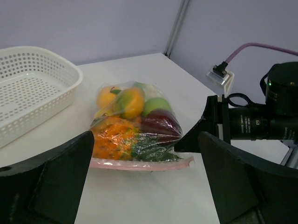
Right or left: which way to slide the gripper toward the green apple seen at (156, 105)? Right
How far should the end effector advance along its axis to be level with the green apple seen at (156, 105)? 20.3 centimeters
